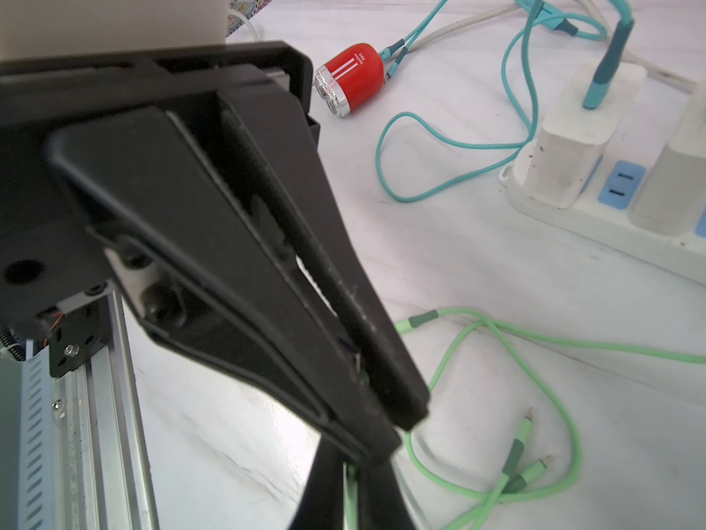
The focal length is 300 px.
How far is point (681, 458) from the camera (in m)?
0.159
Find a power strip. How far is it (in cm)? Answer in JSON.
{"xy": [703, 258], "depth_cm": 16.7}
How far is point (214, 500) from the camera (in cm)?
22.4
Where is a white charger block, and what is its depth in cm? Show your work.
Pixel: (576, 133)
Edges: (550, 110), (607, 143)
Size in pixels = √((607 − 550)² + (143 − 110)²) = 66 px
Real size ≈ 3.2 cm
Distance from the camera = focal length × real size ÷ size in pixels = 300 × 3.2 ÷ 66 = 14.5 cm
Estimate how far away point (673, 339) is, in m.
0.178
